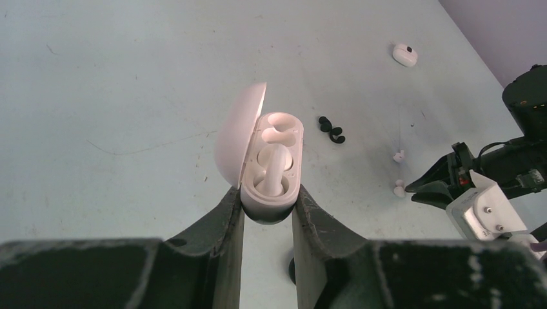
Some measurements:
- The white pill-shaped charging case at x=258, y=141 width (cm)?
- 3.9 cm
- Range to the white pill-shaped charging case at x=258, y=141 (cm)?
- 12.8 cm
